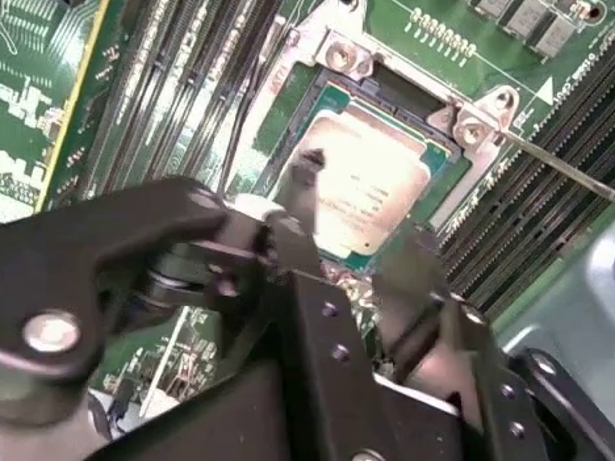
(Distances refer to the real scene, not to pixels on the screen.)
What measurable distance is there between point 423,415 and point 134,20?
0.124 meters

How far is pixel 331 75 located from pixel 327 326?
0.298 feet

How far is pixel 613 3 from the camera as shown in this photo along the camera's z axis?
0.473ft

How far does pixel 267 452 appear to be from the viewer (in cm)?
6.5

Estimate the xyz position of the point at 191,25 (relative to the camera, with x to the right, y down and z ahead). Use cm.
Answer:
(-3.2, -5.7, 14.8)

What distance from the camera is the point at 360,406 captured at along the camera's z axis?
0.071 m

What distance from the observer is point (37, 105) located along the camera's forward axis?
0.161 metres

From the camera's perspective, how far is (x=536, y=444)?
8.3cm

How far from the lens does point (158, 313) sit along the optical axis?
103 millimetres

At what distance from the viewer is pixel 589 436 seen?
0.316ft

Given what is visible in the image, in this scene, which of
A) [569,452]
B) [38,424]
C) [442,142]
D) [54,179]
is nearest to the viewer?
[38,424]

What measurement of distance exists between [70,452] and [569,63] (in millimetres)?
159

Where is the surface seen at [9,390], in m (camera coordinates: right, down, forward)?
(-0.034, 0.018, 0.059)

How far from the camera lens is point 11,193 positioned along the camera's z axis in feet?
0.583

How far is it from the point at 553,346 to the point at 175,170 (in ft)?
0.478

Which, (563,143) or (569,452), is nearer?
(569,452)

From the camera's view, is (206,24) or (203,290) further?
(206,24)
